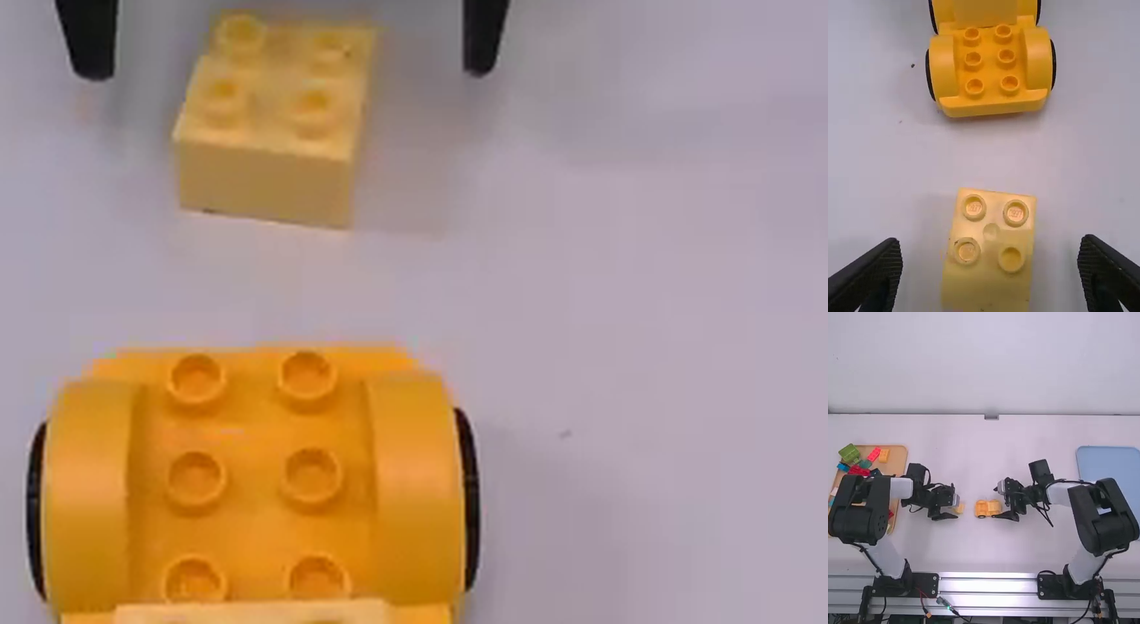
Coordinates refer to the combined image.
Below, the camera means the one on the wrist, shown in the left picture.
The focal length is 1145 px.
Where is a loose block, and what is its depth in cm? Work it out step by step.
Position in the image: (277, 123)
Opposite edges: (258, 216), (283, 19)
Size in pixels = √((283 - 258)² + (216 - 19)²) = 199 px
Actual size ≈ 3.7 cm
Depth = focal length × actual size / size in pixels = 1145 × 3.7 / 199 = 21.3 cm
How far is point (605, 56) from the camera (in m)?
0.234
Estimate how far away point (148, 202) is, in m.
0.215
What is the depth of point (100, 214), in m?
0.213
